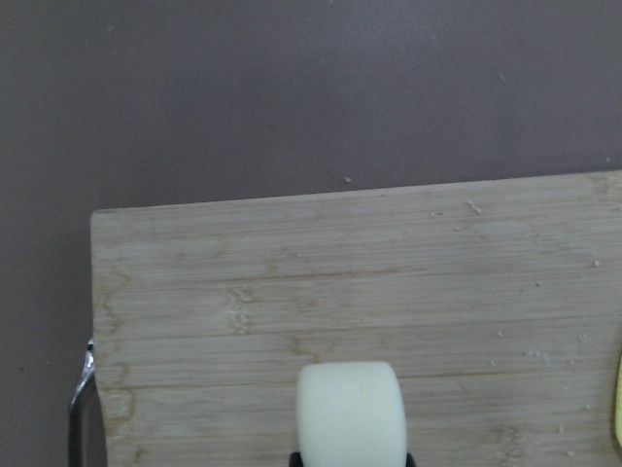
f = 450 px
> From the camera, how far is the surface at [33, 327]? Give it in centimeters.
about 23.7 centimeters
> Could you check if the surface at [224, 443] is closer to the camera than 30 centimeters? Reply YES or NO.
YES
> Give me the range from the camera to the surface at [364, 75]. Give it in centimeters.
about 23.6 centimeters
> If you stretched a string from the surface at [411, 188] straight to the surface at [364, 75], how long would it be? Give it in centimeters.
about 6.9 centimeters
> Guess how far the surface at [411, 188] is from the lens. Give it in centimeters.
about 21.3 centimeters
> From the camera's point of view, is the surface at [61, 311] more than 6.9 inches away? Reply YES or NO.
YES
